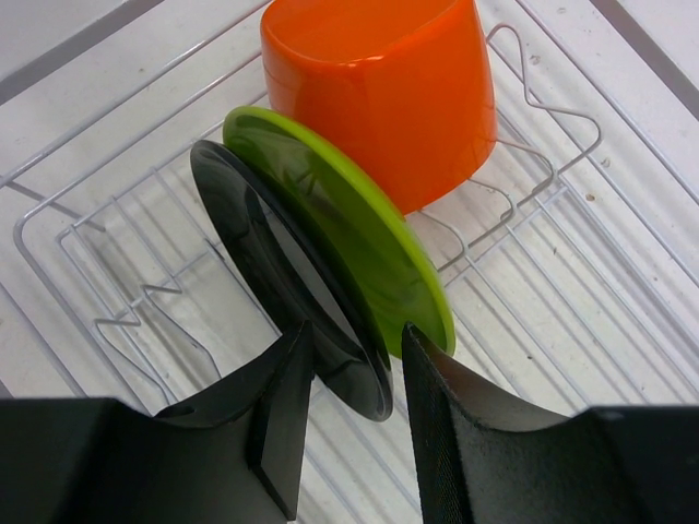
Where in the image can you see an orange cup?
x=382, y=99
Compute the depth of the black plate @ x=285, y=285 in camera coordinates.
17.6cm
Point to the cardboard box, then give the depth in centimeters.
not in the image
